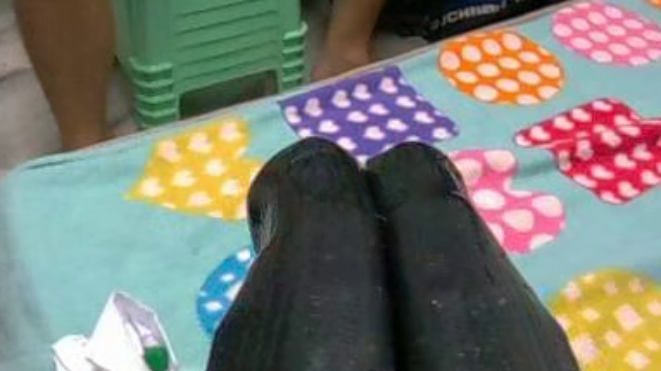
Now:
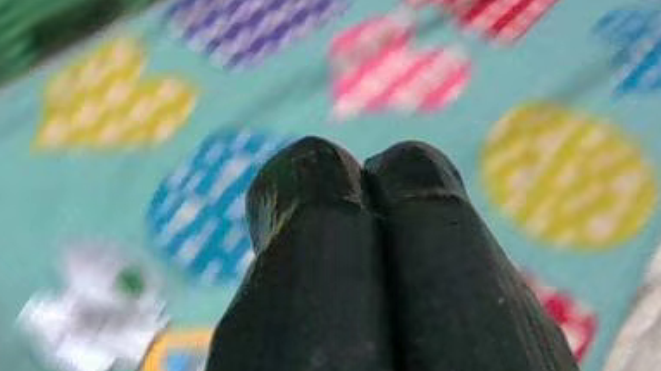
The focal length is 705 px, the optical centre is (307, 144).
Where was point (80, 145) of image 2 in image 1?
[165, 205]
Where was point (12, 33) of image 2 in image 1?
[167, 97]
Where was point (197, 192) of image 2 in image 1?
hidden
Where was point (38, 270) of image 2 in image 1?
[90, 307]
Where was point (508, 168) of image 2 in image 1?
[576, 329]
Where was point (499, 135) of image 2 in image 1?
[575, 295]
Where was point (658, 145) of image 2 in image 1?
out of view
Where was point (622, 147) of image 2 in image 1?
out of view
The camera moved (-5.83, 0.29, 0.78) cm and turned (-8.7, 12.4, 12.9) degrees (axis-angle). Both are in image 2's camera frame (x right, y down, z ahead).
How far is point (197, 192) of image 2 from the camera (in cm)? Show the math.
Match in image 1: hidden, so can't triangulate
Depth ≈ 50.2 cm
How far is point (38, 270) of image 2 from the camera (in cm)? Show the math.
Match in image 1: (90, 307)
Lens distortion: small
Without the rotation = (90, 307) rotated by (8.7, -12.4, -12.9) degrees = (-47, 272)
Parallax in x = -47 − 38 = -85 px
Pixels from centre = -47 − 307 = -354 px
Depth = (focal length × move right − pixels from centre × move ahead) / parallax = (705 × (-5.83) − (-354) × 0.78) / (-85) = (-4110.15 − (-276.12)) / (-85) = -3834.03 / (-85) = 45.1 cm
